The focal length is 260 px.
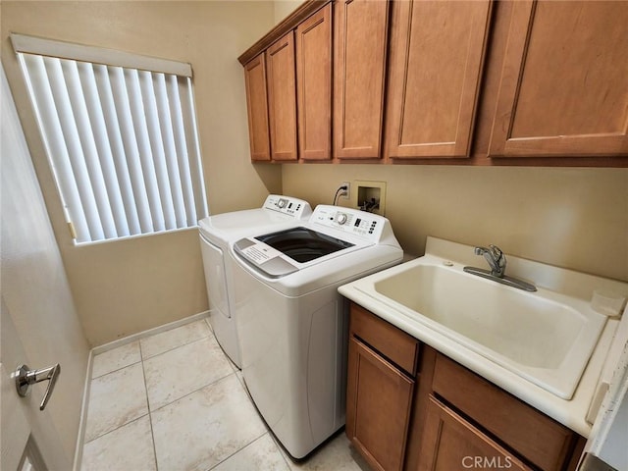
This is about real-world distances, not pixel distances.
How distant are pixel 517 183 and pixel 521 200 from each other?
0.07 m

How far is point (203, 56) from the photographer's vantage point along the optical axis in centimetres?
197

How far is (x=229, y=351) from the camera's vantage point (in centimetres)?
190

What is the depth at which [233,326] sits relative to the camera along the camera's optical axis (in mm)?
1729

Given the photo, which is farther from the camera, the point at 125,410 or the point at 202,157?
the point at 202,157

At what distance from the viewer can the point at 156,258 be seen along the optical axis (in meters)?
2.10

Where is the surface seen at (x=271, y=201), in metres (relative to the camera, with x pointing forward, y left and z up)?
(2.29, 0.38, 0.30)

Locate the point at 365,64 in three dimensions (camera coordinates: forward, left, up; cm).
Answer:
(113, -23, 75)

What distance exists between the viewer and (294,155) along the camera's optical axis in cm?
171

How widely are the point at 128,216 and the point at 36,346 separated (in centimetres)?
115

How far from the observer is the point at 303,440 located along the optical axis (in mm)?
1229

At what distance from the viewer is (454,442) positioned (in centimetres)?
77

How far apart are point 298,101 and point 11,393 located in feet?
5.43

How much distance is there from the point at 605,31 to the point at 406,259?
1064mm

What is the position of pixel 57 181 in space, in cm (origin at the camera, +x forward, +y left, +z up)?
(166, 165, 35)

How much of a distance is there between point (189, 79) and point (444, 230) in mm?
2094

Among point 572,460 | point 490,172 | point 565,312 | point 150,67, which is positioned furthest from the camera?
point 150,67

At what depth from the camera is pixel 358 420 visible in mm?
1167

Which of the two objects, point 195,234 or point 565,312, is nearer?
point 565,312

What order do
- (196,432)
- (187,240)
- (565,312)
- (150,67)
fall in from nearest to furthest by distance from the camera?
(565,312) < (196,432) < (150,67) < (187,240)

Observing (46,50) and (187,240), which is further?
(187,240)

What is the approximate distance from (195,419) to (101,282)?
48.1 inches

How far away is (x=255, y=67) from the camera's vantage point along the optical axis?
76.6 inches
